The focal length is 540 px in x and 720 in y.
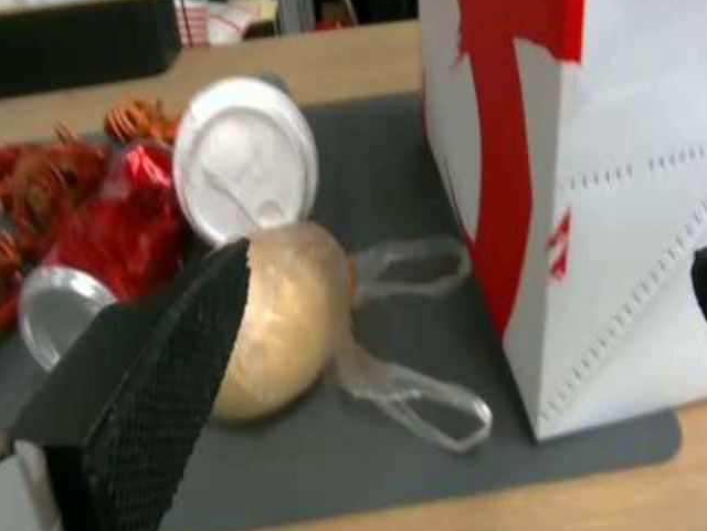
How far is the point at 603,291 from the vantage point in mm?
203

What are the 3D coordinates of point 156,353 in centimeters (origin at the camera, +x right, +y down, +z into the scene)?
(-3.1, 1.0, 9.1)

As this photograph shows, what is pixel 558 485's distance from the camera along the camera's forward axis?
0.22m

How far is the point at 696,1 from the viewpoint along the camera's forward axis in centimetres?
16.5

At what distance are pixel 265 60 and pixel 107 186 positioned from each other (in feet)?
1.27

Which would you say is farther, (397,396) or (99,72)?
(99,72)

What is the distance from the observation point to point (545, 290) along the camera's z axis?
0.664ft

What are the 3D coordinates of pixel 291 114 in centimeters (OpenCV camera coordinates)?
(-3.9, -7.4, 35.4)

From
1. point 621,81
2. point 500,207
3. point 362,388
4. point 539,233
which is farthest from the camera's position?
point 362,388

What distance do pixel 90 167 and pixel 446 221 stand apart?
31.4 cm

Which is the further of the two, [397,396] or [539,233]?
[397,396]

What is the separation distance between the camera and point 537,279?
0.21 m

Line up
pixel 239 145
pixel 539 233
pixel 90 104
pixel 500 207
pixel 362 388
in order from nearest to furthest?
1. pixel 539 233
2. pixel 500 207
3. pixel 362 388
4. pixel 239 145
5. pixel 90 104

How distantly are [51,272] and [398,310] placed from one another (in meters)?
0.18

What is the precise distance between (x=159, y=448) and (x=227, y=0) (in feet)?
4.89

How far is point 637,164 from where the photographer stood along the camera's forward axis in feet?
0.61

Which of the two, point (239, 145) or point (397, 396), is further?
point (239, 145)

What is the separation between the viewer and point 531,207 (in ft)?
0.67

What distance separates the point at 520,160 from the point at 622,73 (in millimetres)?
47

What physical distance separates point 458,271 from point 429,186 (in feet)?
0.32

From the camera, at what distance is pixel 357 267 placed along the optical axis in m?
0.36

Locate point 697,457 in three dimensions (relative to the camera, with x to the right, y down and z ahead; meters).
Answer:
(0.149, 0.063, 0.216)

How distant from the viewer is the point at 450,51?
265mm
